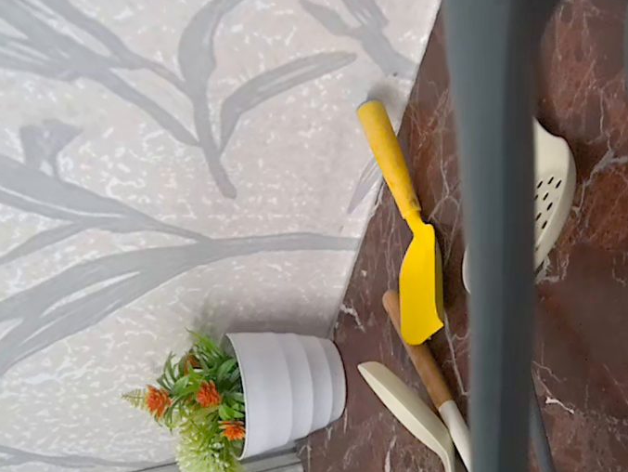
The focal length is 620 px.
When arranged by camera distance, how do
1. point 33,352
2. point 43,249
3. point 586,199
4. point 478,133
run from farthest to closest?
point 33,352 > point 43,249 > point 586,199 > point 478,133

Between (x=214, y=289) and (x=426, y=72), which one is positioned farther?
(x=214, y=289)

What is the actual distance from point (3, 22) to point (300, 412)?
15.91 inches

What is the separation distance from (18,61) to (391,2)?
0.879 feet

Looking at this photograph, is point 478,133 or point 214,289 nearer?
point 478,133

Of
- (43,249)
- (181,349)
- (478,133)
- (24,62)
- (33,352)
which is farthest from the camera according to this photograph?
(181,349)

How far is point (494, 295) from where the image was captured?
0.197 feet

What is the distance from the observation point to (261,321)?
29.75 inches

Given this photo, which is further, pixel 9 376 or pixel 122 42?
pixel 9 376

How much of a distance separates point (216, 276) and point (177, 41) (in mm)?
242

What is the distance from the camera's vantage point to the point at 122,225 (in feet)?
2.04

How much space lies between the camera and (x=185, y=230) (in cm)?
64.1

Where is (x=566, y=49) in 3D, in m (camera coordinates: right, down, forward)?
(0.153, -0.106, 0.365)

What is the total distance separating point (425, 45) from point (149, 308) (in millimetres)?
368

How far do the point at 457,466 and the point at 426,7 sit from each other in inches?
14.02

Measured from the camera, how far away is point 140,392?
733 millimetres

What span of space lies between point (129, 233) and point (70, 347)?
0.494 ft

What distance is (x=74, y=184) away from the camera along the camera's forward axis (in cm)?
58.1

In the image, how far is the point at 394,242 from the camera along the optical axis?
0.59m

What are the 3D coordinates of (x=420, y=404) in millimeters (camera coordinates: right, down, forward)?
(83, 121, 470)

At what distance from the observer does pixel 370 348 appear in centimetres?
65.1

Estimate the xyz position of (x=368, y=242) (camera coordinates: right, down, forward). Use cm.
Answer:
(5.9, 0.8, 63.8)

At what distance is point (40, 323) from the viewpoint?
0.67 metres
